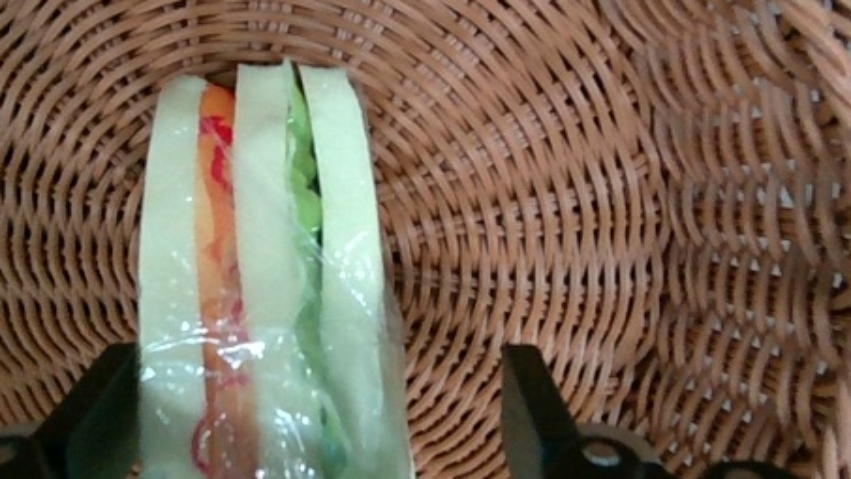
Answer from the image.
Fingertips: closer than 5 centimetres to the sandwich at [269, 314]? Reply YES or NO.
YES

